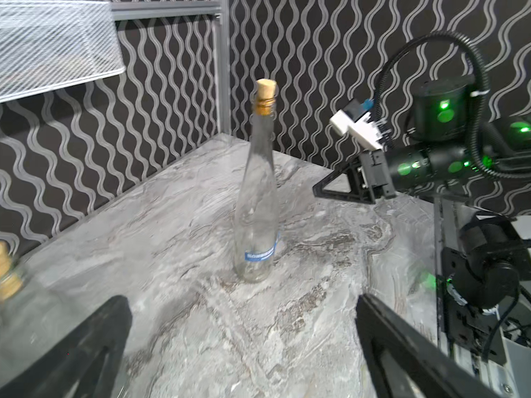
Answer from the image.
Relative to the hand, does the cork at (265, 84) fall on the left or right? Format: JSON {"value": "right"}
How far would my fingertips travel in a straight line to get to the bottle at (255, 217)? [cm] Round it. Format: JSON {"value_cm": 27}
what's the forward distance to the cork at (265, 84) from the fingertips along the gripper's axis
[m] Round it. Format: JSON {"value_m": 0.23}
